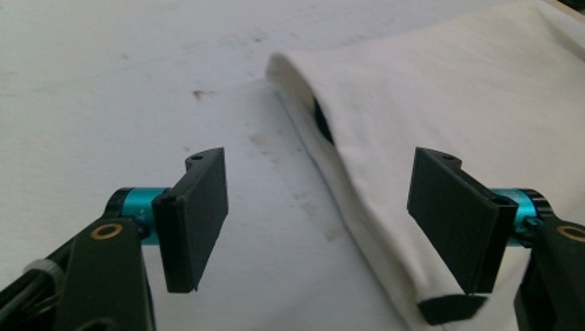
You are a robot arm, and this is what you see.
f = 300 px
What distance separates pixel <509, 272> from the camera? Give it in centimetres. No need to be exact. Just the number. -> 16
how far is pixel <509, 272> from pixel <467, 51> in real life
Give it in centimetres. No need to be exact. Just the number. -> 21
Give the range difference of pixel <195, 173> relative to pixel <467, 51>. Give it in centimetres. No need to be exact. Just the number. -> -20
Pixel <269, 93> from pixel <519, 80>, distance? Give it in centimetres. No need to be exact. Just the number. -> 23
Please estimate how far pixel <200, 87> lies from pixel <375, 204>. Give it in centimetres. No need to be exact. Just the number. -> 13
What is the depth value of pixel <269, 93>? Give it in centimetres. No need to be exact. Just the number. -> 20
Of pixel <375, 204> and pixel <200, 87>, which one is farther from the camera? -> pixel <200, 87>
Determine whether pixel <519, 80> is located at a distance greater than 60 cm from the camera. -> No.
